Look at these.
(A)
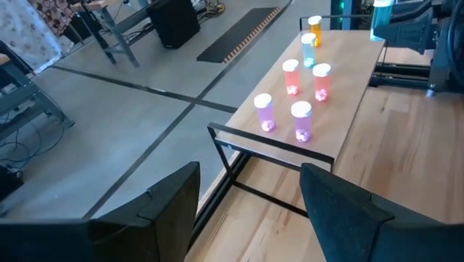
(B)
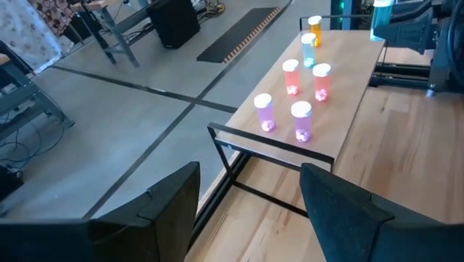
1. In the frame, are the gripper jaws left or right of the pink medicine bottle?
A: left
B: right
A
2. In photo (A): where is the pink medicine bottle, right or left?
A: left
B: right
B
